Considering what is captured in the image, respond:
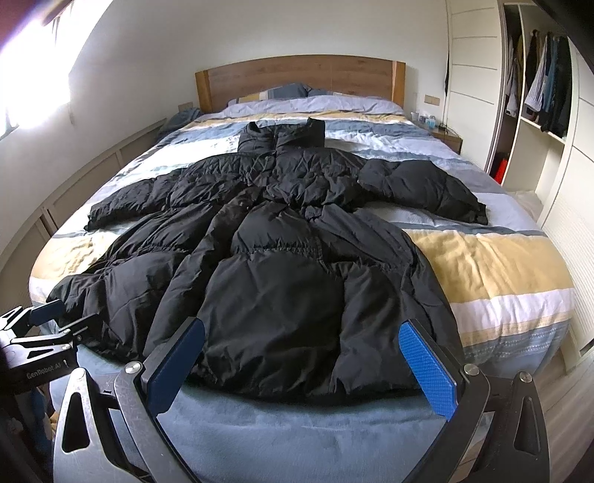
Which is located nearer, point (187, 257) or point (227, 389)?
point (227, 389)

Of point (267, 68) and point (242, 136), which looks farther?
point (267, 68)

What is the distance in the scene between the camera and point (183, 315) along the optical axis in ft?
0.713

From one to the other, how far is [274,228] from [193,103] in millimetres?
2197

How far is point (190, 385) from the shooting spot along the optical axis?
0.217 m

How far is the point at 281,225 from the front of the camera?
320 millimetres

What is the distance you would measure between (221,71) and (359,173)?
1889 mm

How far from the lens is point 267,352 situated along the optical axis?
0.631 ft

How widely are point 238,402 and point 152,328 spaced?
12.5 cm

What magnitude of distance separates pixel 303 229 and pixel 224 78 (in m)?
2.031

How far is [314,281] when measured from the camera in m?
0.264

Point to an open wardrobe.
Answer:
(535,93)

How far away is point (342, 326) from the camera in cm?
24.1

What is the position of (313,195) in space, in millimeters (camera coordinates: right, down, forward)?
(22, -104, 407)

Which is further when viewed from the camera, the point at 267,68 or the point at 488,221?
the point at 267,68

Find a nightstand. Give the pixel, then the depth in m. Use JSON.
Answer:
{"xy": [446, 134], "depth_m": 1.471}

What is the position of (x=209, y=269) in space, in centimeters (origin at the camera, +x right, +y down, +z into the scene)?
(-11.4, 2.1, 26.9)

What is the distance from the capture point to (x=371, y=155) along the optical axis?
0.690 metres

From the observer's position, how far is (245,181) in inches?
20.96
